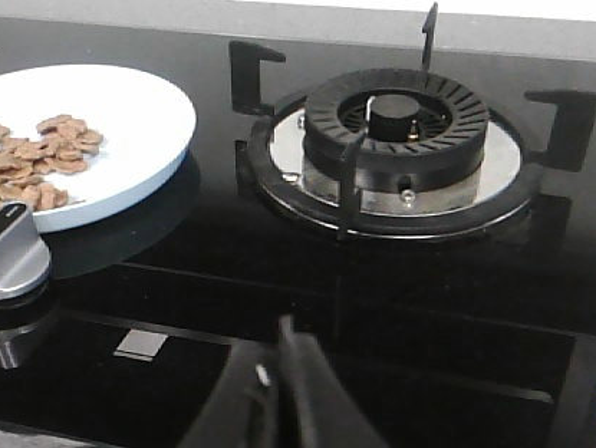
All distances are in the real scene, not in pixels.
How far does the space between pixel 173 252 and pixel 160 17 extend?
36.3 cm

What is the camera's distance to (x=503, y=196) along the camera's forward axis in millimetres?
393

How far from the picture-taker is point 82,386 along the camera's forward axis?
11.67 inches

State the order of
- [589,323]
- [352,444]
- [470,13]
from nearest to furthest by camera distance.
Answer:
[352,444], [589,323], [470,13]

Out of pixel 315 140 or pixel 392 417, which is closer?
pixel 392 417

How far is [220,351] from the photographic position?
31.3 centimetres

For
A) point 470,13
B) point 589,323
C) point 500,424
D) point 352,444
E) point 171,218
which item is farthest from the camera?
point 470,13

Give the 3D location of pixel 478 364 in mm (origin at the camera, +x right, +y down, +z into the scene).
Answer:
(77, 59, 308)

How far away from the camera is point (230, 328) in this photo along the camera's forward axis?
1.062 feet

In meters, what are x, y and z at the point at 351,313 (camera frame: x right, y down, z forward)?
(0.025, 0.042, 0.332)

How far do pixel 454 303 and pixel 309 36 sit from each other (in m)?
0.354

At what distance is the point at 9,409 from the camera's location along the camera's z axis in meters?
0.287

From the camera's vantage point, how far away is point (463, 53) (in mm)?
569

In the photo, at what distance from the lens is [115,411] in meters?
0.287

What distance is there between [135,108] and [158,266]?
0.545 ft

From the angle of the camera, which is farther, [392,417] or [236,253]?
[236,253]

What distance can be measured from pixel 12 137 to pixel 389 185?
0.251m

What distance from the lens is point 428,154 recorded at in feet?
1.272

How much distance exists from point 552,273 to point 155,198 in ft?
0.709

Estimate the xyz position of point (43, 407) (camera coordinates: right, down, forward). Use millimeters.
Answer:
(-104, 75, 288)

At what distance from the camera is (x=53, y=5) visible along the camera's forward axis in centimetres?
68.8

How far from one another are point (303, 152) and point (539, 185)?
0.137m

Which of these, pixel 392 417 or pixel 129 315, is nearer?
pixel 392 417
